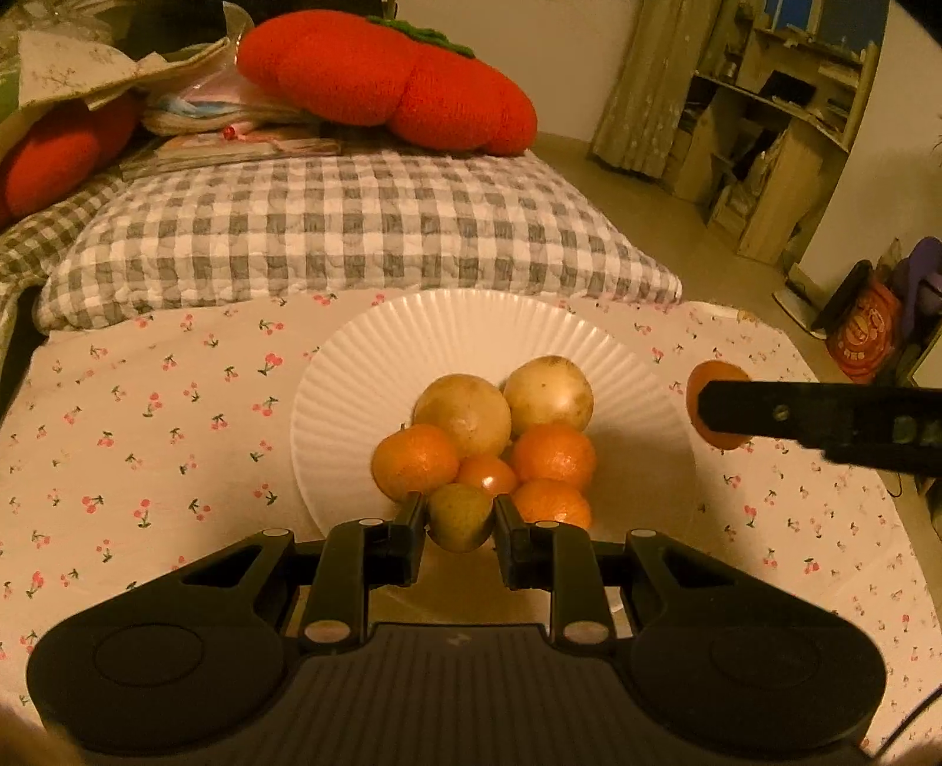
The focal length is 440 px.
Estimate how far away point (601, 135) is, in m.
1.899
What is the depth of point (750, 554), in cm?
23.3
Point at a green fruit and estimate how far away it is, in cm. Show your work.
Pixel: (459, 509)
Edge pixels: (461, 484), (461, 552)
Size in the image = 552 − 484 = 68 px
Real size ≈ 2.3 cm
Distance = focal length × real size / size in the image = 440 × 2.3 / 68 = 14.9 cm
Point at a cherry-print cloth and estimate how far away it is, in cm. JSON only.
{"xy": [145, 451], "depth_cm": 21.8}
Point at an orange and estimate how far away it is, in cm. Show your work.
Pixel: (417, 458)
Edge pixels: (372, 476), (456, 447)
Size in the image = √((456 − 372)² + (476 − 447)²) = 89 px
Real size ≈ 4.0 cm
Distance = focal length × real size / size in the image = 440 × 4.0 / 89 = 19.8 cm
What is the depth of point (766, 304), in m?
1.300
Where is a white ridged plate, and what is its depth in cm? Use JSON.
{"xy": [361, 386], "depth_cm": 23.3}
